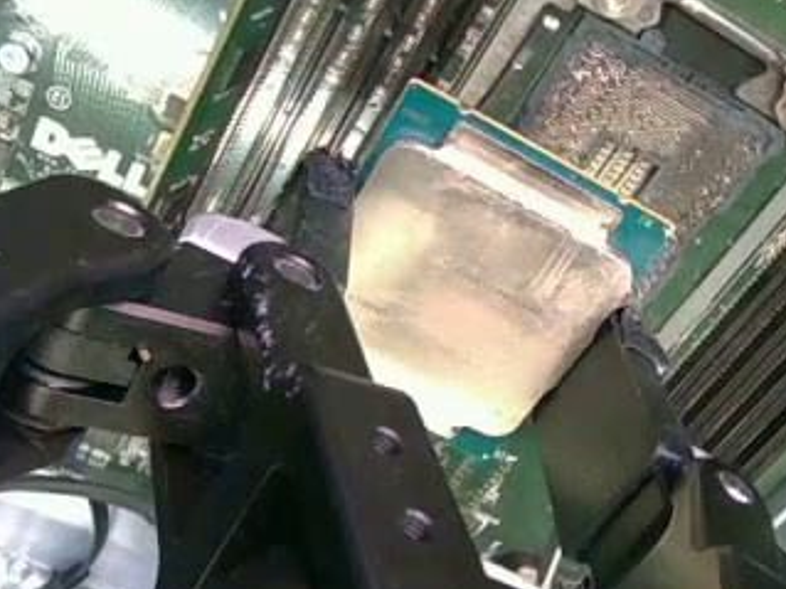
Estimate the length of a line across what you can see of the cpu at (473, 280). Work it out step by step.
True size: about 4.2 cm
Opposite edges: (353, 211), (588, 347)
Size in pixels = sqrt((588 - 353)^2 + (347 - 211)^2) = 272 px
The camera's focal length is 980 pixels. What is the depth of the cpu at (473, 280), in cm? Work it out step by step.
Depth = focal length * true size / size in pixels = 980 * 4.2 / 272 = 15.1 cm
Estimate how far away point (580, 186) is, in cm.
14.1
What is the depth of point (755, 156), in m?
0.204
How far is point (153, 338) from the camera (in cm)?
10.2
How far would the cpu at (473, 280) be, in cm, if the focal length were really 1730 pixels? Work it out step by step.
Depth = focal length * true size / size in pixels = 1730 * 4.2 / 272 = 26.7 cm
